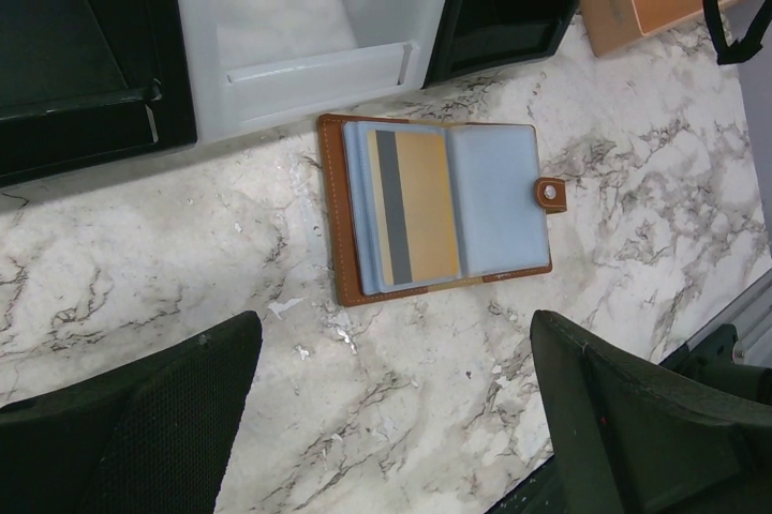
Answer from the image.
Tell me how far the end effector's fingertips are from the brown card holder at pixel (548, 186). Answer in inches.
roughly 7.6 inches
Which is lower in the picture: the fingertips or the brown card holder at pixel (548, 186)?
The fingertips are lower in the picture.
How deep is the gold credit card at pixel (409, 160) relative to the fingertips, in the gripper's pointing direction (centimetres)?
Around 13.5 centimetres to go.
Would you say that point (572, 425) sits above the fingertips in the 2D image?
No.
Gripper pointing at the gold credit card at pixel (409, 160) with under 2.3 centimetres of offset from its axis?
no
